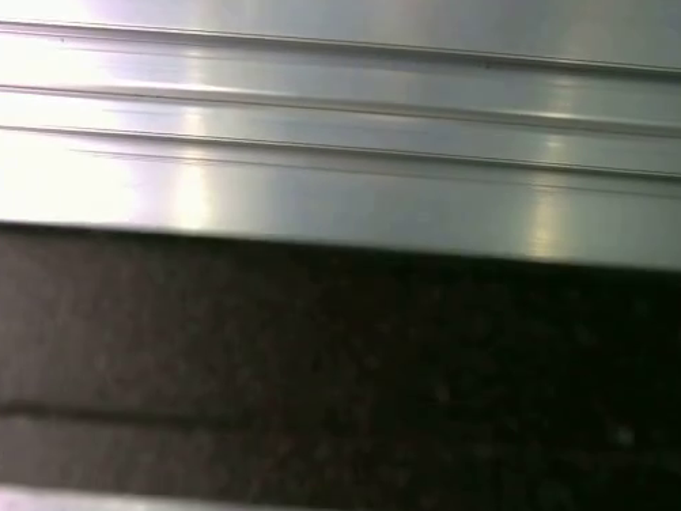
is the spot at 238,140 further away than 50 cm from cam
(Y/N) N
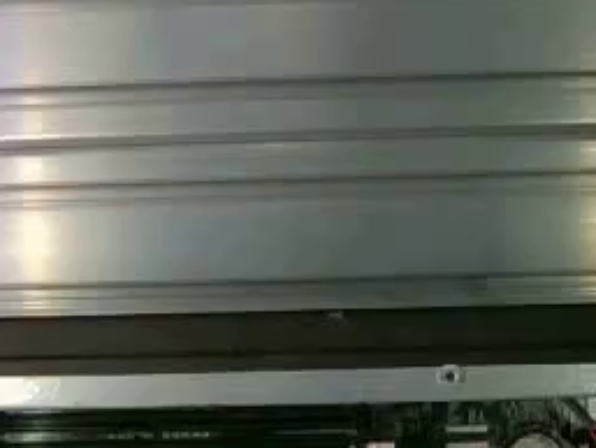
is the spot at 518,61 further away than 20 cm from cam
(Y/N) Y
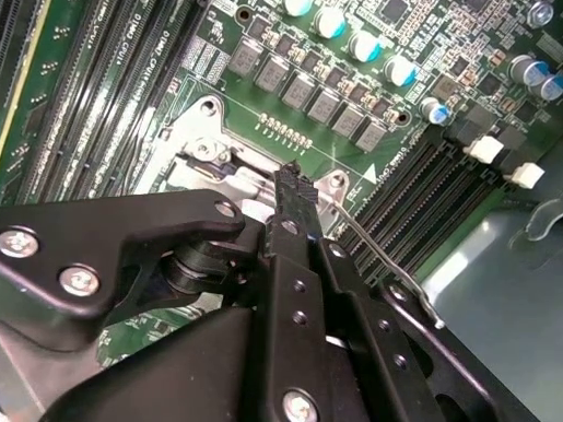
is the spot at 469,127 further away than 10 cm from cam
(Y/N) Y
